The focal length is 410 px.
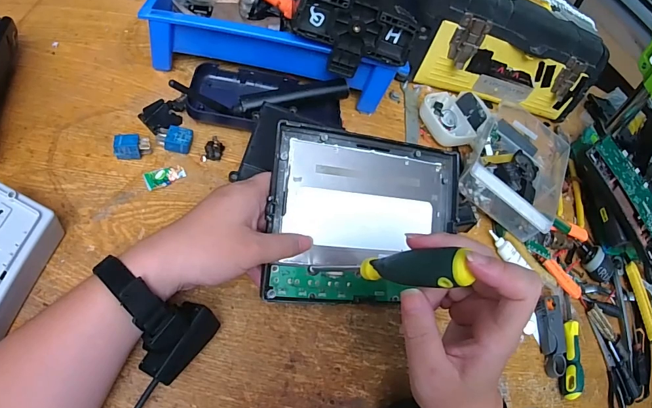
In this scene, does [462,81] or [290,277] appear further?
[462,81]

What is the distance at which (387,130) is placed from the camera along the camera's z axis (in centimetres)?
48.6

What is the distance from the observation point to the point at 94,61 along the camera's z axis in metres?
0.41

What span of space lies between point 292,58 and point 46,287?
34.8 cm

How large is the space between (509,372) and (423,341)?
230 mm

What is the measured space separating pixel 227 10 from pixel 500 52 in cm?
36.6

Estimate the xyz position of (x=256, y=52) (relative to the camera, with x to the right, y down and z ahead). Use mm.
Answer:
(-74, -172, 431)

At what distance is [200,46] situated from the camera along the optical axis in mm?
424

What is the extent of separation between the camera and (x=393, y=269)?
25.6cm

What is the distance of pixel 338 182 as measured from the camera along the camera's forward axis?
357mm

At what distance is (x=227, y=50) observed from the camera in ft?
1.41

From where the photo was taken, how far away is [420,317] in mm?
222

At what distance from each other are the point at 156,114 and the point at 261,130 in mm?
120

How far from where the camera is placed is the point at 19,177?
12.39 inches

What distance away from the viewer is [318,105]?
447 mm

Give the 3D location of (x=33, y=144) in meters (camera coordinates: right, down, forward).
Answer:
(-0.300, -0.060, 0.336)

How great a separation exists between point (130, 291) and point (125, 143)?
0.564 feet

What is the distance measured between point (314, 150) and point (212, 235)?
0.400ft

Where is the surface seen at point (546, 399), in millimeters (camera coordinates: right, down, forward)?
(261, 217, 367)

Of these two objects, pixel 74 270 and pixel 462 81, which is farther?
pixel 462 81
